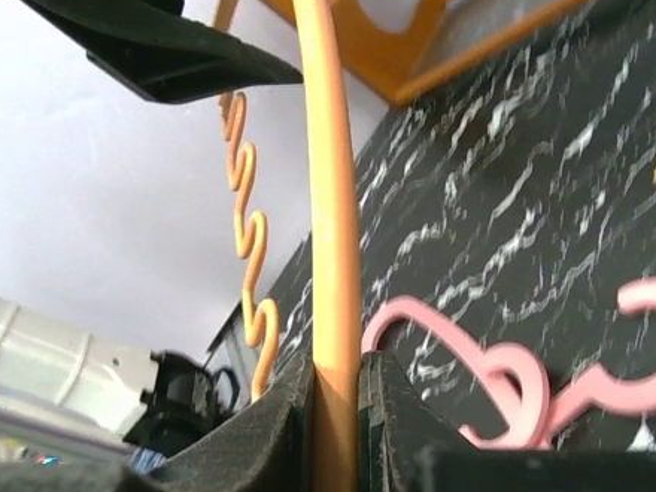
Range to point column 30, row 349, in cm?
about 47.3 cm
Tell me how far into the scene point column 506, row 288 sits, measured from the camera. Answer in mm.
about 428 mm
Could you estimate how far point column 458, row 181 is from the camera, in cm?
about 55.8 cm
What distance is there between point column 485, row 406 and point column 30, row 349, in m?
about 0.353 m
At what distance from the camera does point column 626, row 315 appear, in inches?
about 13.0 in
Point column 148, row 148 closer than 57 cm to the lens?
no
